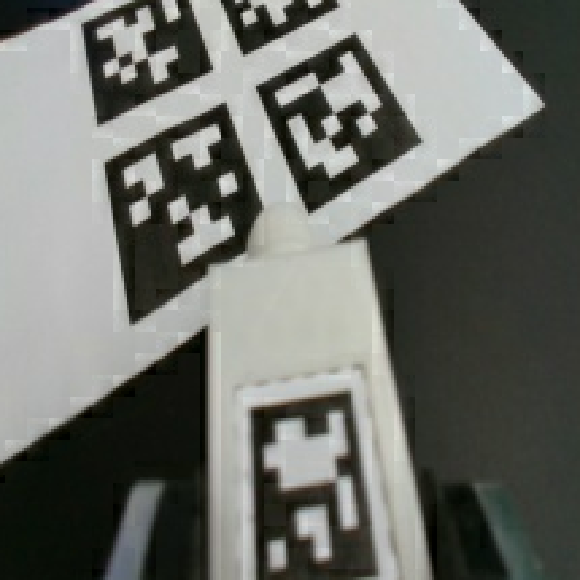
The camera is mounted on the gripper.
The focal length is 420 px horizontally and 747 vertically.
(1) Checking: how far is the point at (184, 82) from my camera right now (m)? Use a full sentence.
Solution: Measured from the camera, the point at (184, 82) is 0.177 meters away.
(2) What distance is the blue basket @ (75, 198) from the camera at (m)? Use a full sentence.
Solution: I can't find the blue basket in this picture.
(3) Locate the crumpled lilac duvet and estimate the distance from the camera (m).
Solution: The camera can't see the crumpled lilac duvet from here.
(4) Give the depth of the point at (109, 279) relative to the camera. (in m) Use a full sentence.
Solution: In this image, the depth of the point at (109, 279) is roughly 0.136 meters.
